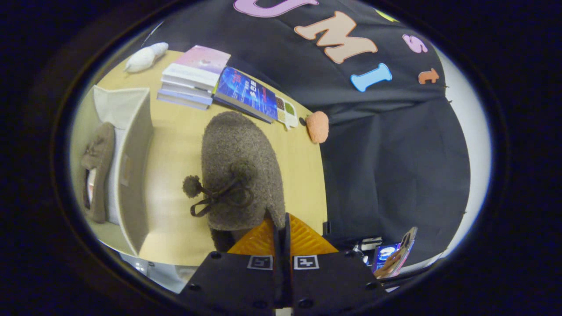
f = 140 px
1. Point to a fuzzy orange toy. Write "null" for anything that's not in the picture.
(317, 126)
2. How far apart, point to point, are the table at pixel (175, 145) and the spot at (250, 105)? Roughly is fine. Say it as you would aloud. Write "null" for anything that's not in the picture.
two hundred sixty-three millimetres
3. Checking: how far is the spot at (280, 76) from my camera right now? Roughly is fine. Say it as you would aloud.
six hundred seventy-nine millimetres
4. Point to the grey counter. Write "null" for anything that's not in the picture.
null
